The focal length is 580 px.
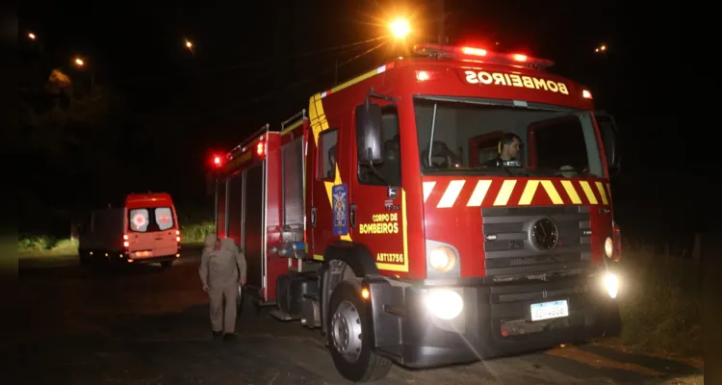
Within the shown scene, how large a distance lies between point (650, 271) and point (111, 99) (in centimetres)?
2806

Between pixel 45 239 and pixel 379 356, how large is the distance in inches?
1114

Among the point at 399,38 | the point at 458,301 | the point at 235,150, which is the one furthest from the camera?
the point at 399,38

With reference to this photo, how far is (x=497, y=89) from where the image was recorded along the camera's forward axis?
521 centimetres

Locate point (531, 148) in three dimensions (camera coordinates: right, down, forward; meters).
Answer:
(1.84, -0.47, 6.23)

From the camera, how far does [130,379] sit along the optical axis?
607 cm

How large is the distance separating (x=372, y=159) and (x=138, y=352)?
451 cm

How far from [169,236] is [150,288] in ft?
13.9

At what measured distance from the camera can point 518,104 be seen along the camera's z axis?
5340 mm

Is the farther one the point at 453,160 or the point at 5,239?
the point at 453,160

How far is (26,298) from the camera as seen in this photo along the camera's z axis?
1240 centimetres

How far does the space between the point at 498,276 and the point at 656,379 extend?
2176mm

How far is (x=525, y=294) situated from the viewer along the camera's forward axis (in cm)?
484

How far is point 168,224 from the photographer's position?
18219 millimetres

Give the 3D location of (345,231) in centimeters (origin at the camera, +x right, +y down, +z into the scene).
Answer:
(-16, 39, 577)

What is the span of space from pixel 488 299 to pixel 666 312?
371cm

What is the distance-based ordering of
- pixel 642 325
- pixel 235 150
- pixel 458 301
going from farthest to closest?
pixel 235 150, pixel 642 325, pixel 458 301

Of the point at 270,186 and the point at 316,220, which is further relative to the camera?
the point at 270,186

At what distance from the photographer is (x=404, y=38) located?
1277cm

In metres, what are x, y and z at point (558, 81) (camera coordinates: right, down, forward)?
(1.94, -1.09, 5.66)

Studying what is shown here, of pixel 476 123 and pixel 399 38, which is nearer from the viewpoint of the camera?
pixel 476 123

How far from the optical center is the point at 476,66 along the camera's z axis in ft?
17.4

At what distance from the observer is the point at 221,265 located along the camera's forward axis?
25.6ft
